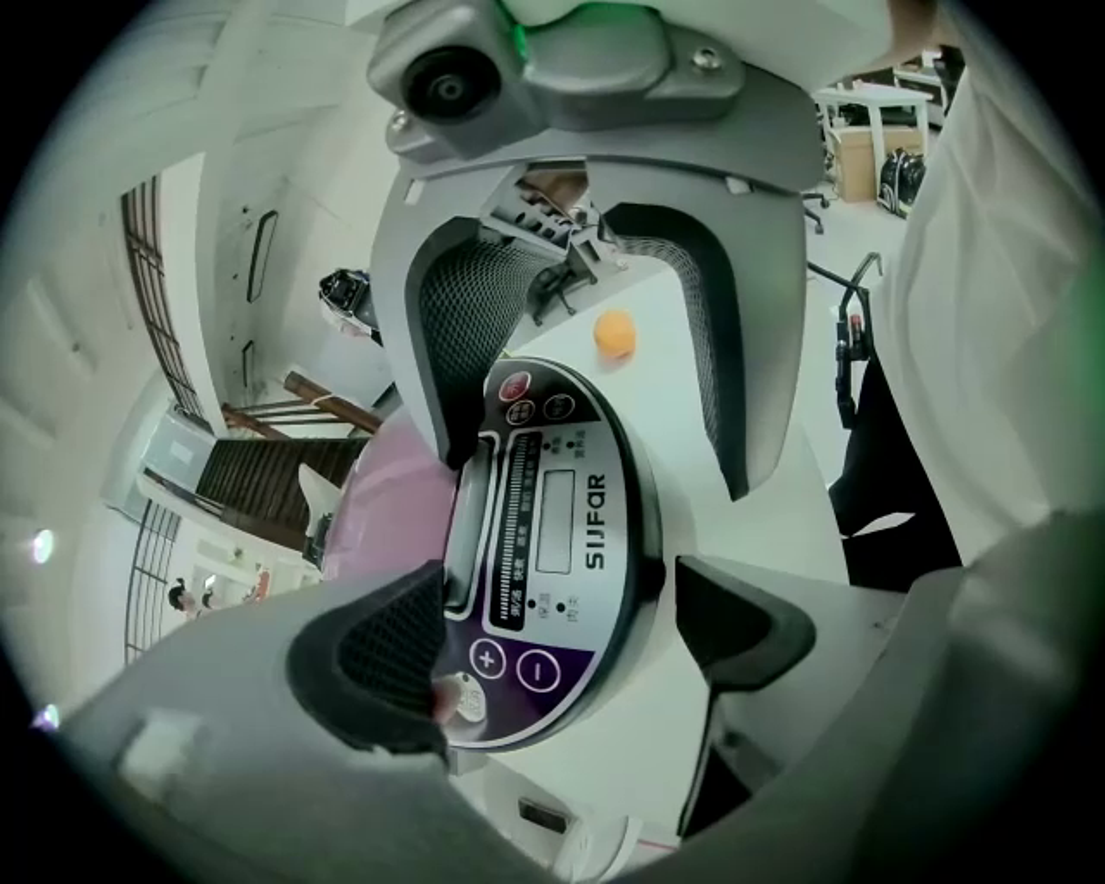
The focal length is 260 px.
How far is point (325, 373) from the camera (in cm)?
334.3
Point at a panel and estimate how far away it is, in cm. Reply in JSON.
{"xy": [553, 537], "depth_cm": 9.2}
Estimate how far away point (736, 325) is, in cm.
6.3
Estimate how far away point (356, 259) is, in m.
2.014
